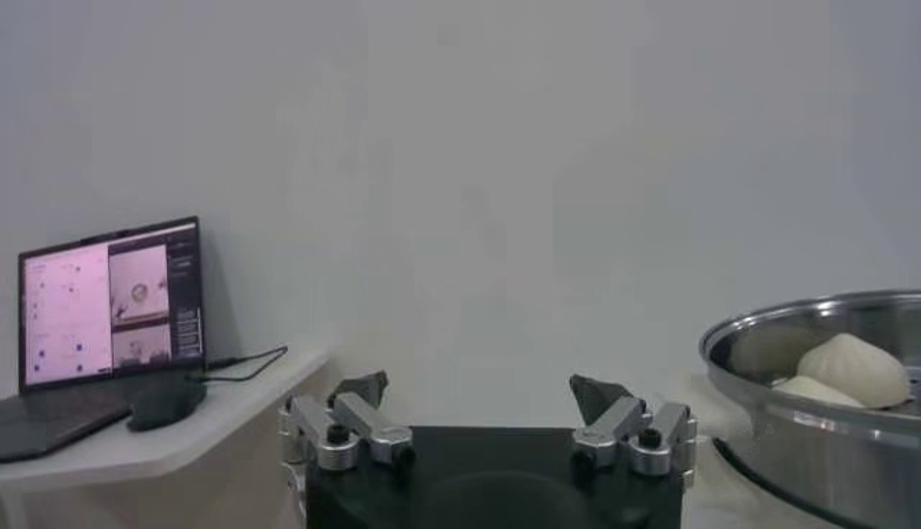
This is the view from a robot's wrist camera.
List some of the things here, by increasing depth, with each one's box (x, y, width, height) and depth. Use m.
- silver metal steamer pot: [699, 290, 222, 239], 0.262 m
- white steamed bun: [774, 375, 89, 33], 0.344 m
- white steamed bun: [797, 334, 112, 74], 0.396 m
- black computer mouse: [127, 381, 80, 50], 0.527 m
- black laptop: [0, 217, 204, 244], 0.775 m

